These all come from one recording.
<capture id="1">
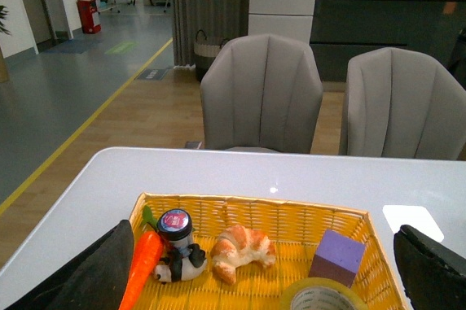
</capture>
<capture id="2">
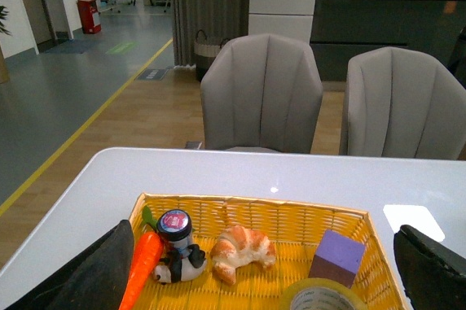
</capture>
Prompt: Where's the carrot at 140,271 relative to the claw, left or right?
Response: left

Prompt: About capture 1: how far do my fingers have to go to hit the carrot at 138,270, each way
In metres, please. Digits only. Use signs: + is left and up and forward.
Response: 0.130, -0.267, 0.226

